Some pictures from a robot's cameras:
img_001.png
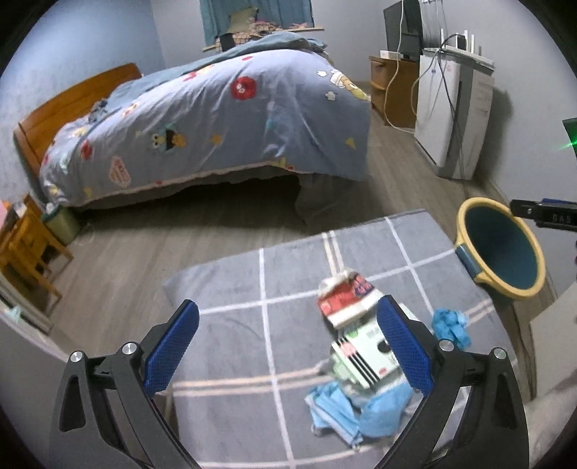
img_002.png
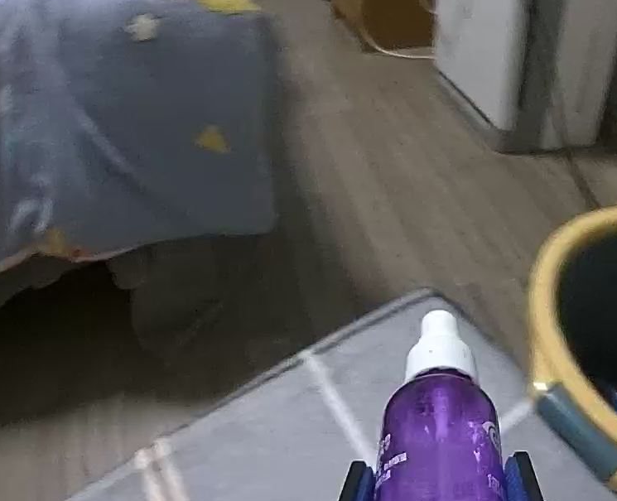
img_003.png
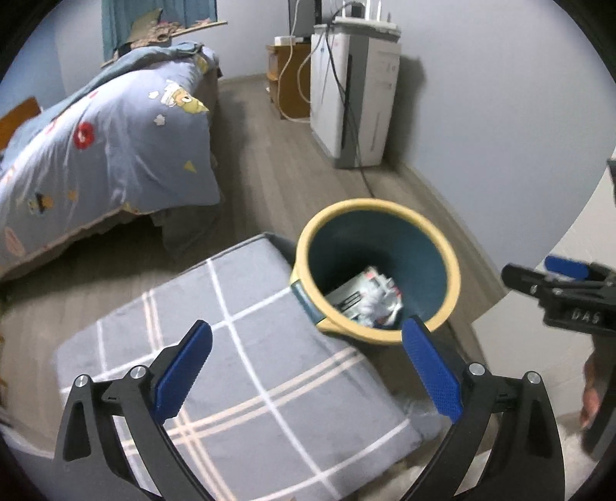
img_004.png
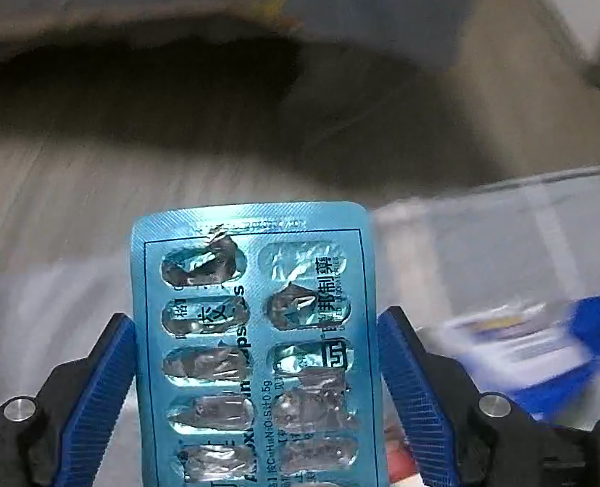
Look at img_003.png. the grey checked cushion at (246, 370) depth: 27.0 cm.
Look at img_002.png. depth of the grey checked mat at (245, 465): 28.8 cm.
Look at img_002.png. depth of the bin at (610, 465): 22.0 cm.
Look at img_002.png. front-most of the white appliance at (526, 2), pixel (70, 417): Pixel (70, 417).
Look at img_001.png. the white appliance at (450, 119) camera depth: 64.3 cm.
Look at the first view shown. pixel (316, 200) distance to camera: 74.4 cm.
